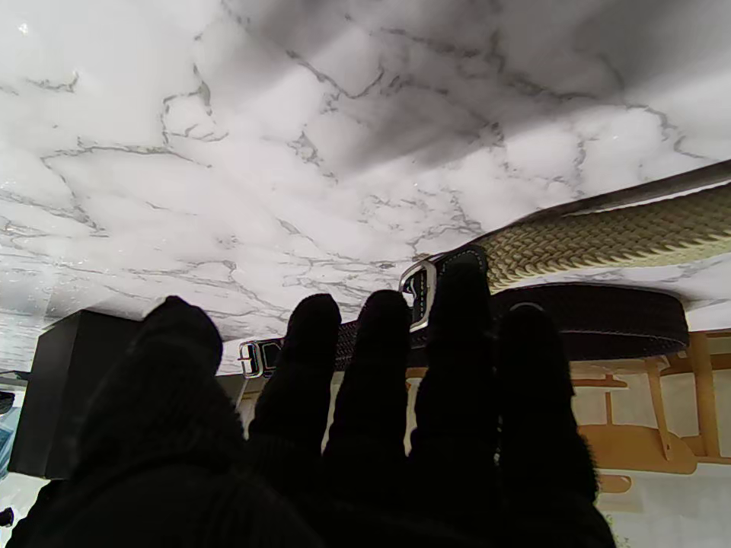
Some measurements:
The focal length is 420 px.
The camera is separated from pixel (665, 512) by 0.502 m.
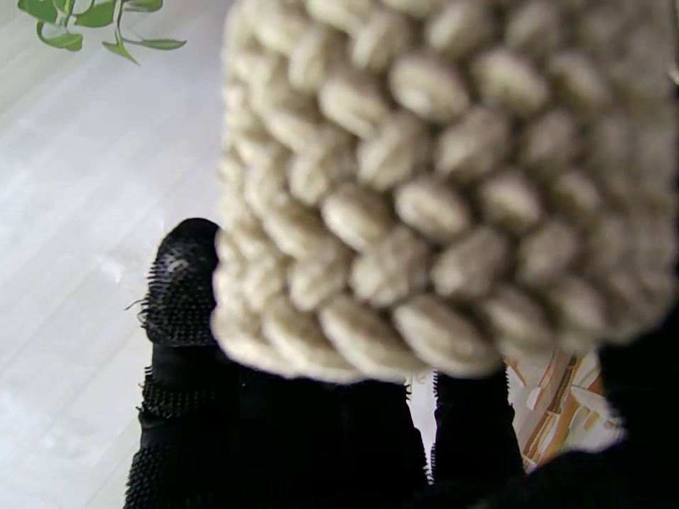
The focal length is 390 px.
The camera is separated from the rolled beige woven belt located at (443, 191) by 0.053 m.
